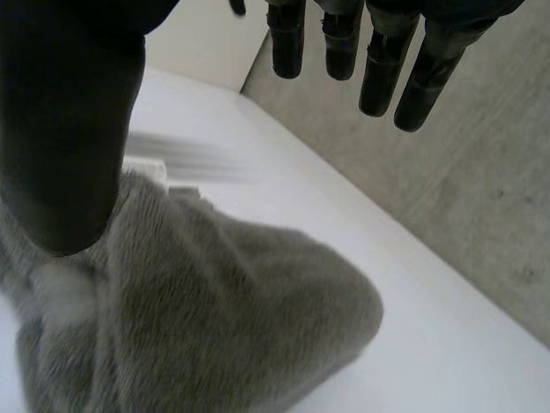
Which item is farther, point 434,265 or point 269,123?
point 269,123

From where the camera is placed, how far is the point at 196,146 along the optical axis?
0.542 m

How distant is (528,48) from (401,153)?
0.838 feet

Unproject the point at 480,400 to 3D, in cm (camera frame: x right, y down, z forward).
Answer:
(22.4, 21.0, 37.6)

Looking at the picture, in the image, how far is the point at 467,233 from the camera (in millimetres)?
619

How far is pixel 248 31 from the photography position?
0.861m

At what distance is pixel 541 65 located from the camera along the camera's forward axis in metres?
0.544

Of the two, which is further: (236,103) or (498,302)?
(236,103)

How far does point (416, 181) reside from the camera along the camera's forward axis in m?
0.675

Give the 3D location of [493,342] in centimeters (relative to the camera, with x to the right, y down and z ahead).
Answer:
(30.6, 19.1, 48.5)

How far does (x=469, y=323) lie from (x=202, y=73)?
2.507 feet

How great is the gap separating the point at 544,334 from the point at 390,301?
0.309 meters

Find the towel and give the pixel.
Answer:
[206,330]

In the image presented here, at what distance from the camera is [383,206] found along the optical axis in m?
0.717

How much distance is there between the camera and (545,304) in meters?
0.549

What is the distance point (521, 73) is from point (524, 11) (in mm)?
98

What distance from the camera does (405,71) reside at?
2.236 feet

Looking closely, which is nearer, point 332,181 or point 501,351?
point 501,351
